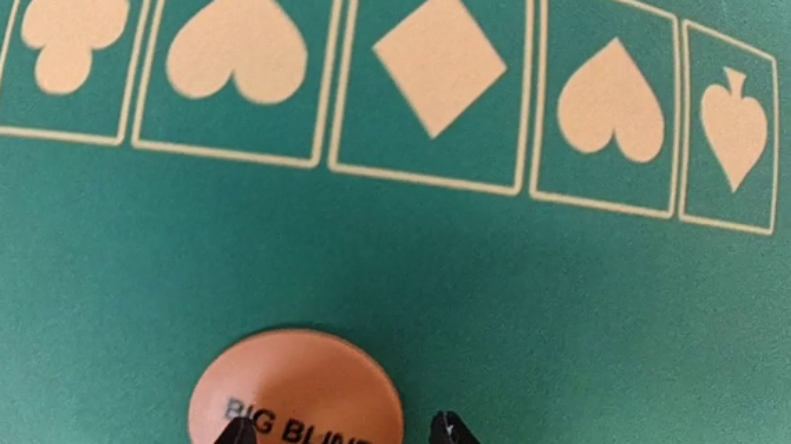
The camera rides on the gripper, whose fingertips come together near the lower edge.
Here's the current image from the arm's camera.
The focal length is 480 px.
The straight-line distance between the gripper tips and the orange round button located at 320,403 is 1 centimetre.
